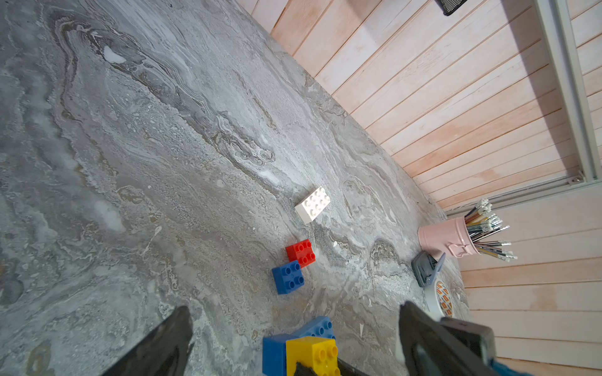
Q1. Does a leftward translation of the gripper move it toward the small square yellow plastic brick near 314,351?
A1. Nope.

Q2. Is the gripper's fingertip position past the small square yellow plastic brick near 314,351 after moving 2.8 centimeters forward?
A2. Nope.

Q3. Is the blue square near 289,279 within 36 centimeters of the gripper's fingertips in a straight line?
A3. Yep.

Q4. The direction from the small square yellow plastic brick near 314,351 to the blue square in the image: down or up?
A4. Up.

